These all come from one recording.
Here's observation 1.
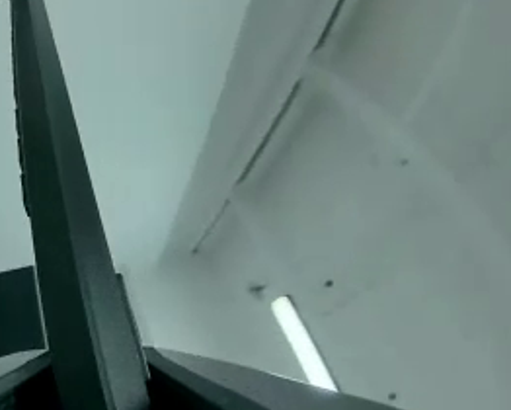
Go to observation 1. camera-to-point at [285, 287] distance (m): 3.0
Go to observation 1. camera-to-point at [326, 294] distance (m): 2.9
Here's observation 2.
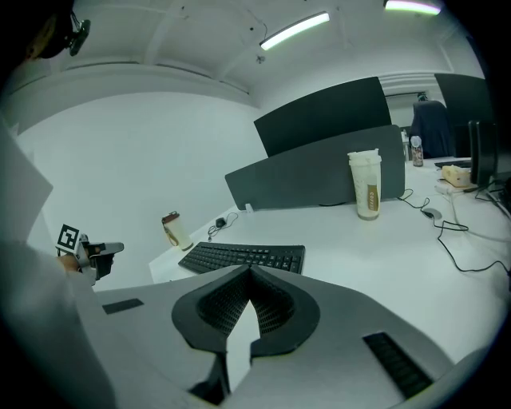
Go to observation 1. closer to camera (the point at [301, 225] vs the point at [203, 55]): point at [203, 55]
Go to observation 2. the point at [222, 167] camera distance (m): 1.7
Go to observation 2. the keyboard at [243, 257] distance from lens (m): 0.3
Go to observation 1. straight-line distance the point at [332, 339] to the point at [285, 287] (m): 0.6
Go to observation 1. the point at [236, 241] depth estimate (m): 3.7
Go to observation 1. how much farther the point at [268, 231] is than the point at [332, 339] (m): 0.5
